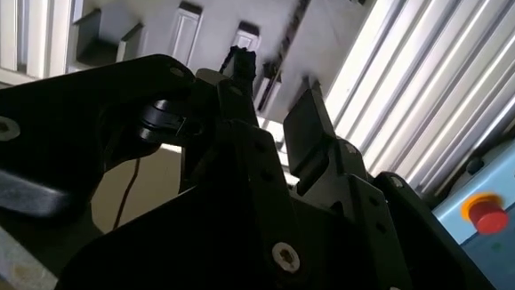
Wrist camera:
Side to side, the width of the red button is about 3 cm.
